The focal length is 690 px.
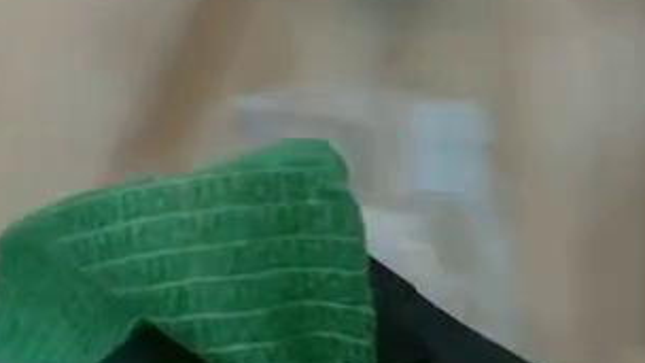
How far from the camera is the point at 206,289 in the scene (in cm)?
7.4

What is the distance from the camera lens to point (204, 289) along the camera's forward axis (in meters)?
0.074

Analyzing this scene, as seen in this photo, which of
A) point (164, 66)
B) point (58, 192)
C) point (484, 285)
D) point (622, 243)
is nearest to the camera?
point (58, 192)

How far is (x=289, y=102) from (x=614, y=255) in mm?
209

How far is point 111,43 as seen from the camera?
1.084 ft

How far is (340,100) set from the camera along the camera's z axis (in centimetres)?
38.2

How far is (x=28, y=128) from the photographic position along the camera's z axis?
0.976 ft

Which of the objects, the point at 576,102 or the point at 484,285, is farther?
the point at 576,102

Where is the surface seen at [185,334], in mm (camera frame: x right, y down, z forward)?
(-13, 15, 66)

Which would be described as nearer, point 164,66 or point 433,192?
point 164,66

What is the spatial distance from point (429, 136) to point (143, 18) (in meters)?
0.172

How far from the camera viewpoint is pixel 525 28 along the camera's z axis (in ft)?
1.538

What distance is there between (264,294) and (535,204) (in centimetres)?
36.7

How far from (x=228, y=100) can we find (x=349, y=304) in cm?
28.7

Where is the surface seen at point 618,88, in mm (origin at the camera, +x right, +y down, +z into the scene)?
(190, -63, 487)

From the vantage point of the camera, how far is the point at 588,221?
433 millimetres

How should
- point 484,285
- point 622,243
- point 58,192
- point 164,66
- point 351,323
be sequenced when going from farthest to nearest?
1. point 622,243
2. point 484,285
3. point 164,66
4. point 58,192
5. point 351,323

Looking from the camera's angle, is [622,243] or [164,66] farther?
[622,243]

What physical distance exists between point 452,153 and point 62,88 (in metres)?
0.217

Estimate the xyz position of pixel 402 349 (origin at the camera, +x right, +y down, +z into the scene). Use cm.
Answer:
(0.7, 1.5, 6.6)

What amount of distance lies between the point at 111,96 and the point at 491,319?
0.223 metres

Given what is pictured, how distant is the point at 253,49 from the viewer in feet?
1.205

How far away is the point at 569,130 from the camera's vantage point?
1.487 feet
